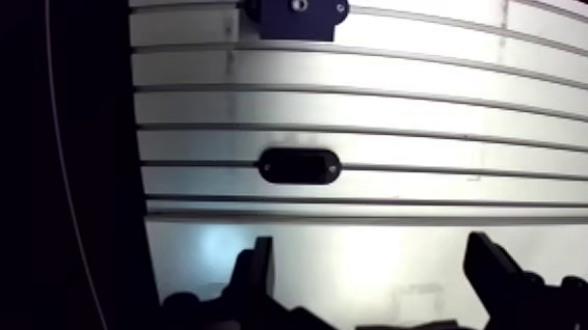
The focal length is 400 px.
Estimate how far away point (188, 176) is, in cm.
51.1
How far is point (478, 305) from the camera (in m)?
0.630
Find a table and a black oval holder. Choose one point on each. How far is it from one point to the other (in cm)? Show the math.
Table: pixel (402, 102), depth: about 47.8 cm
Black oval holder: pixel (299, 165), depth: about 49.7 cm
Difference across the image: about 15.1 cm
Depth difference = 49.7 - 47.8 = 1.9 cm
Straight-line distance = sqrt(difference across the image^2 + depth difference^2) = sqrt(15.1^2 + 1.9^2) = 15.2 cm
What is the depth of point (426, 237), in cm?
56.0
